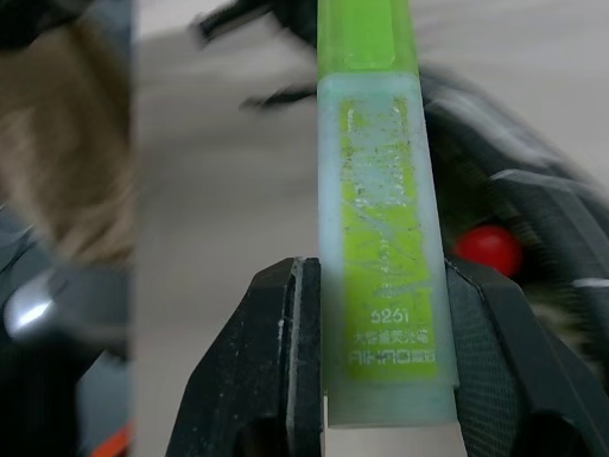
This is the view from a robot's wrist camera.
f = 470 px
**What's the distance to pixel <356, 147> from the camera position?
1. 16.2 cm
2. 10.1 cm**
2.

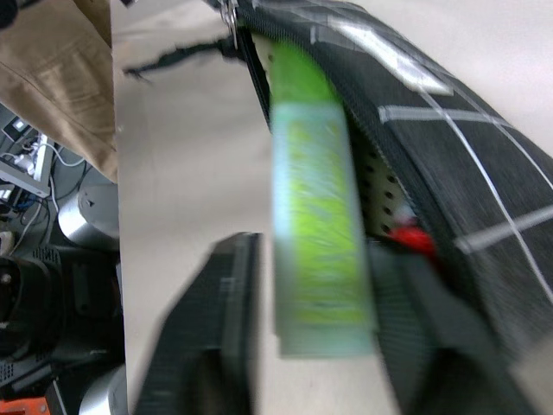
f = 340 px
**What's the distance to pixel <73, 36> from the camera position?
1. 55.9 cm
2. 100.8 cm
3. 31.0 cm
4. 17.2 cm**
1.

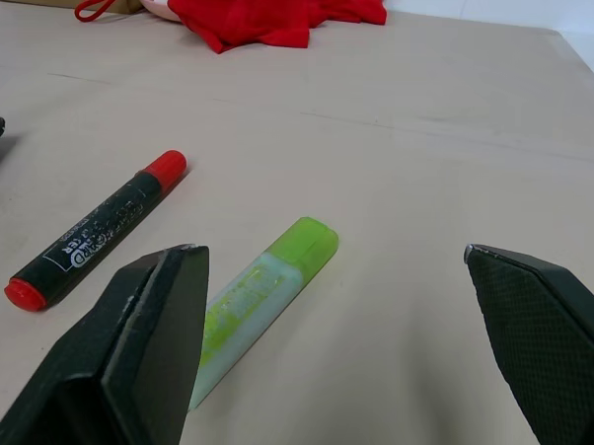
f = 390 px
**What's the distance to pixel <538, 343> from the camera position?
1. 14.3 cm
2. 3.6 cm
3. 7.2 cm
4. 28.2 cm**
3.

